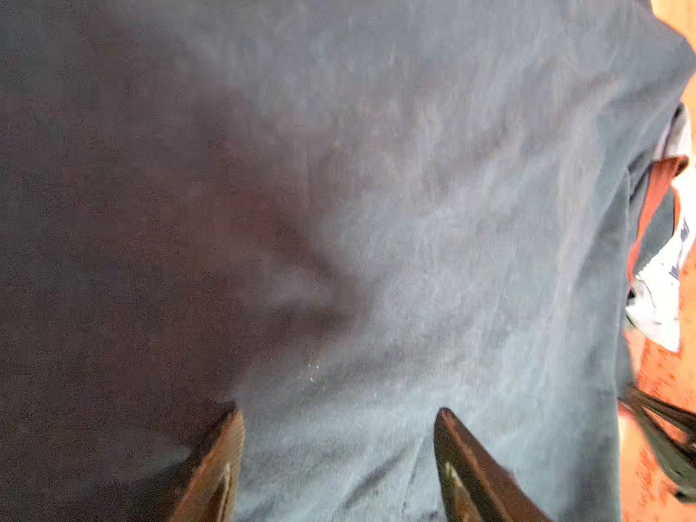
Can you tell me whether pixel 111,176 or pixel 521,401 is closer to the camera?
Pixel 111,176

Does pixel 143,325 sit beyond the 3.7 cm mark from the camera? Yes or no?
Yes

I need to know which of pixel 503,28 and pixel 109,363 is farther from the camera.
Pixel 503,28

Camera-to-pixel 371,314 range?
12.9 cm

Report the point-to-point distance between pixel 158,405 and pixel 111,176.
6.0 cm

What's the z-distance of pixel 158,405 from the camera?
8.3 cm

